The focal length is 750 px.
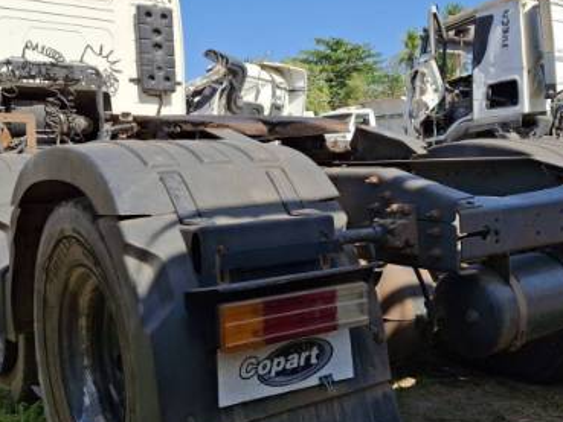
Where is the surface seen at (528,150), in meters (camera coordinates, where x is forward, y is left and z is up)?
(3.20, -1.07, 0.26)

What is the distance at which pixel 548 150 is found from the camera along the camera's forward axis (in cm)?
323

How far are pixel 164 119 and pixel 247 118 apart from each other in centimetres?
44

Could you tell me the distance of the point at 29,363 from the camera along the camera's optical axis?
123 inches

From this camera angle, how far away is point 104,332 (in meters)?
2.56

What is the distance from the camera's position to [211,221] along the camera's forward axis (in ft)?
6.71

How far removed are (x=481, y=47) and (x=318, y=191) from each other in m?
9.77

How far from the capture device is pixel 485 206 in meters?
2.38

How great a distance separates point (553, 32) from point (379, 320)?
9511 millimetres

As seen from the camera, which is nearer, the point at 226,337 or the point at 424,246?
the point at 226,337

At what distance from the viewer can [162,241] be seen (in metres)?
1.99

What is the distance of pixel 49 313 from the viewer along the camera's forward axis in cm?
262

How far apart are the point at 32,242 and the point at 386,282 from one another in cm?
134

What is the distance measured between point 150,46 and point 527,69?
6.96m

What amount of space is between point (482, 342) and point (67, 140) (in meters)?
3.20

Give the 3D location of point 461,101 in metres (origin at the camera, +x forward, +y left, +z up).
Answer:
(11.97, -2.91, 1.78)

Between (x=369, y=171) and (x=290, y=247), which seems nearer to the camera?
(x=290, y=247)

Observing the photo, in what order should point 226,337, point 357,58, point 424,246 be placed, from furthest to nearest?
1. point 357,58
2. point 424,246
3. point 226,337

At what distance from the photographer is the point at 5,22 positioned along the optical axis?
4924 mm

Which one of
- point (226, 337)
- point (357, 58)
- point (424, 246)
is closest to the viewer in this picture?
point (226, 337)

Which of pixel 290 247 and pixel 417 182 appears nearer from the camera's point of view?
pixel 290 247

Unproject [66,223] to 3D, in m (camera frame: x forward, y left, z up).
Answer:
(2.36, 0.67, -0.04)

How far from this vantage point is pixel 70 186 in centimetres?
245
